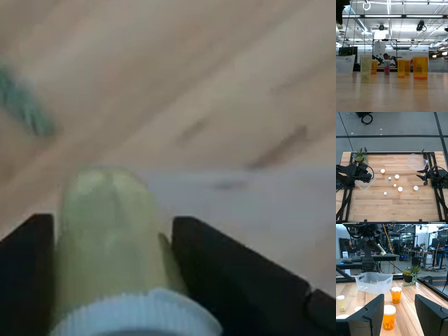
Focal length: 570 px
The camera sees the pale yellowish medicine bottle at (114,248) at a depth of four inches.
Of the point at (324,37) and the point at (114,333), the more remote from the camera is the point at (324,37).
From the lens, the point at (326,63) is about fourteen inches away.
The distance of the point at (187,35) from the pale yellowish medicine bottle at (114,248) is about twelve inches.
